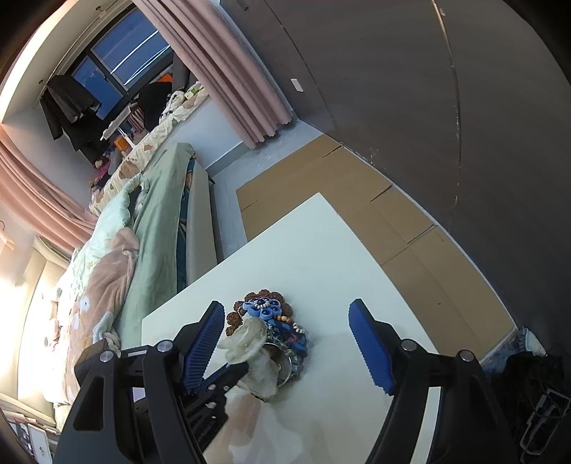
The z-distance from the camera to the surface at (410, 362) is 61mm.
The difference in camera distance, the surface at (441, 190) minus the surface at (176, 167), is -547mm.
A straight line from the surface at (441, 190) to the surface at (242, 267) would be 592mm long.
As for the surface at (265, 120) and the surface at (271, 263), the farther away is the surface at (265, 120).
